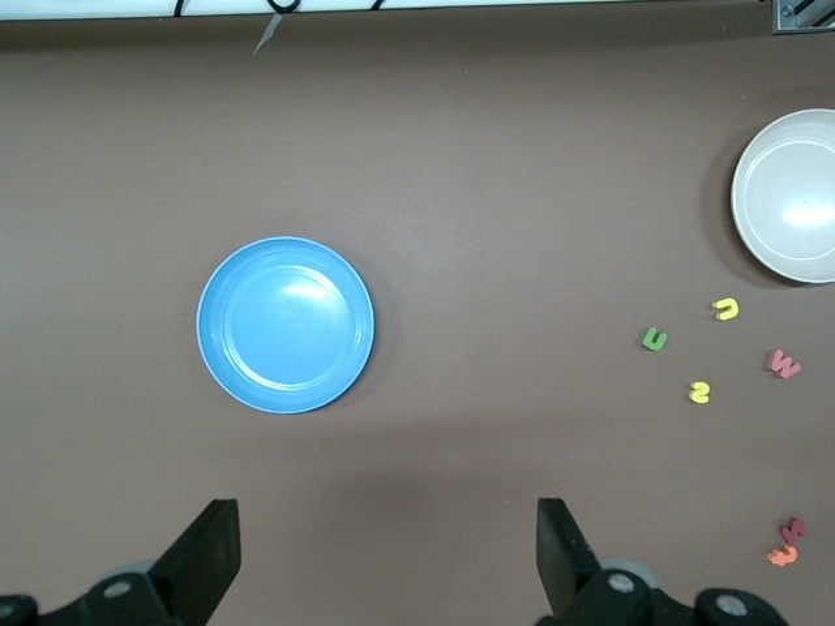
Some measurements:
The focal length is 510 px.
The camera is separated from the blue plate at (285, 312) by 57.8 cm.
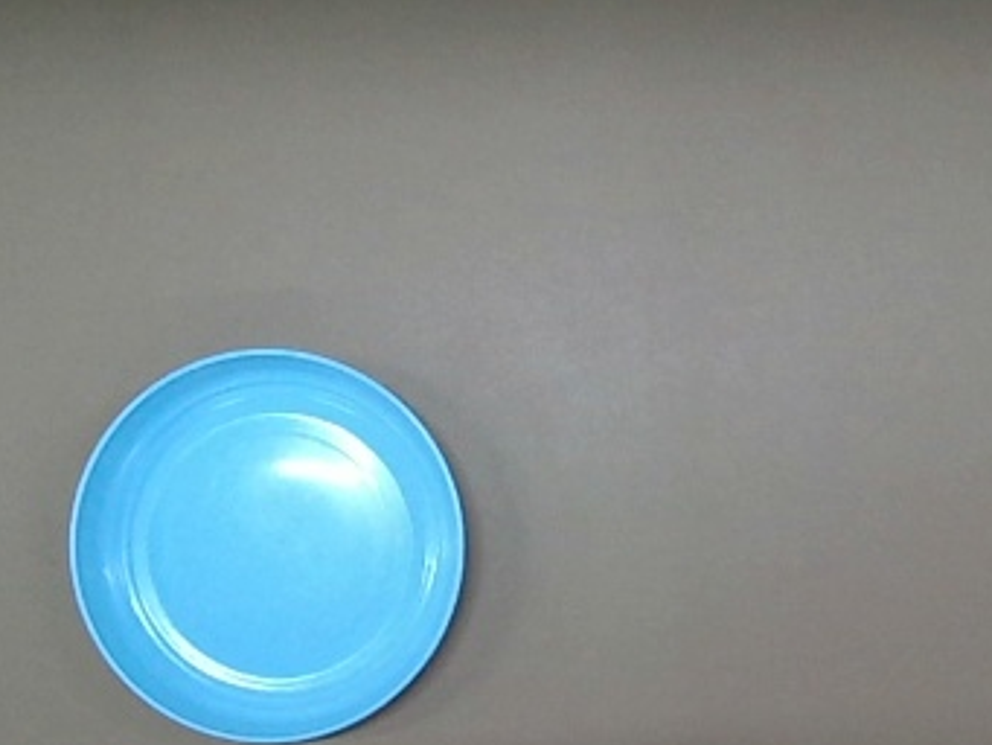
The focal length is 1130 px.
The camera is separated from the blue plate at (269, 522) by 57.9 cm.
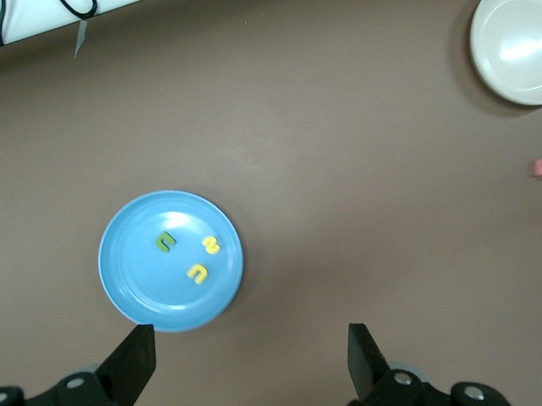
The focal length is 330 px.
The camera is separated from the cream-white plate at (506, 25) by 49.0 cm.
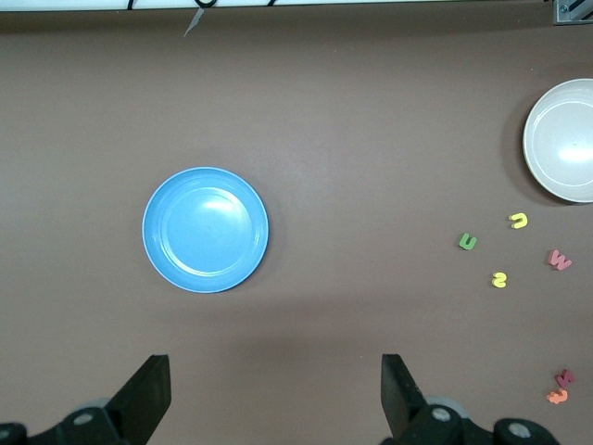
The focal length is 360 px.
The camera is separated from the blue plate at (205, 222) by 57.7 cm.
